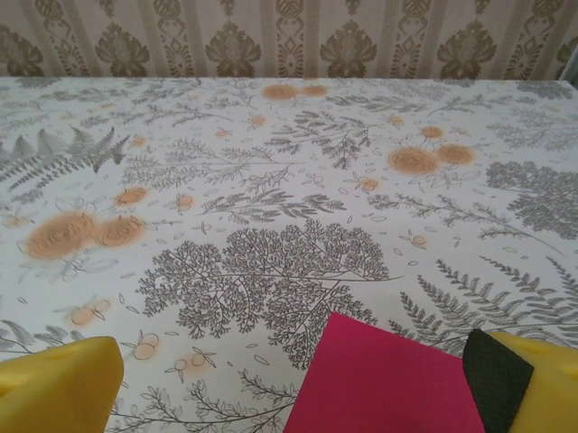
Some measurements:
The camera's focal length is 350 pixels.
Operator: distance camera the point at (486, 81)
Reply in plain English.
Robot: That's 41.9 cm.
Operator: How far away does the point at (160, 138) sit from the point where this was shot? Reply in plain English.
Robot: Looks like 34.1 cm.
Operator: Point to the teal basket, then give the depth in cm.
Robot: This image doesn't seem to have a teal basket in it.
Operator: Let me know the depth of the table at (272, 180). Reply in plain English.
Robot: 29.1 cm from the camera.
